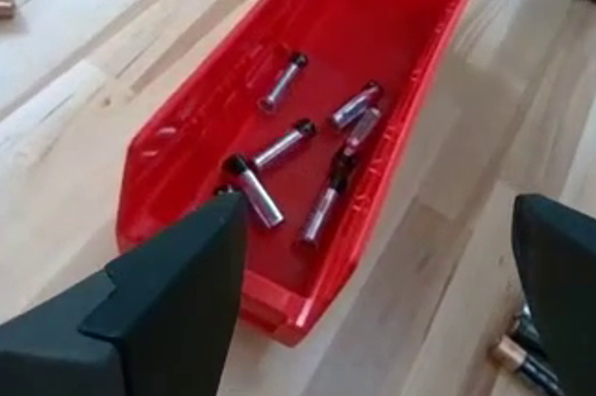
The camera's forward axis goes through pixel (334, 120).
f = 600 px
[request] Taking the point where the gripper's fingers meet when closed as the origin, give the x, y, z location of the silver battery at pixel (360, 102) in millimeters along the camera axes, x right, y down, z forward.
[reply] (7, -30, 286)
